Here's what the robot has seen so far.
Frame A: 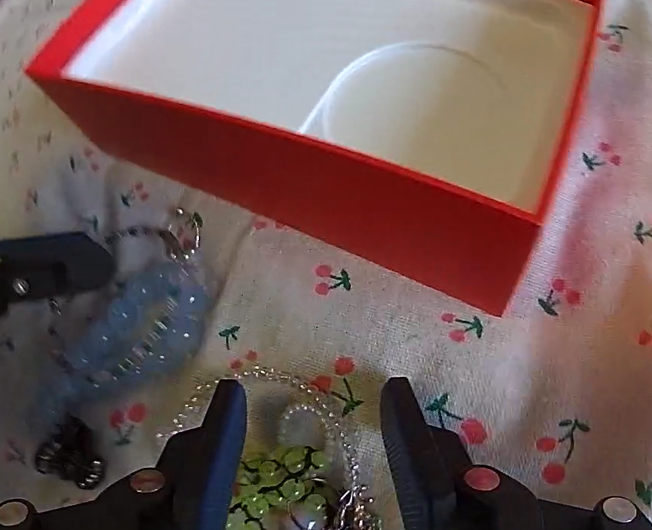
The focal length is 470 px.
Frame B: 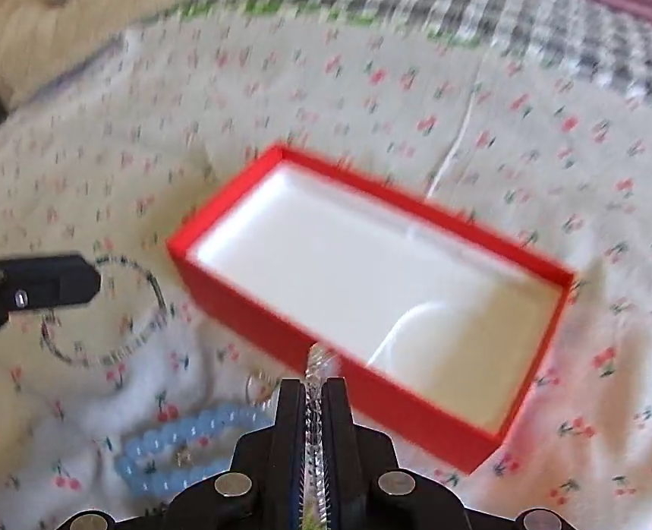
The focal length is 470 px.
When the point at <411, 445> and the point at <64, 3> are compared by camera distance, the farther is the point at <64, 3>.
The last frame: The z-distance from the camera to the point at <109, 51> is 19 inches.
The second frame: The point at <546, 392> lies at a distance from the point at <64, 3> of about 30 inches.
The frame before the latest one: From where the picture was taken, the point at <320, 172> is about 4 inches away.
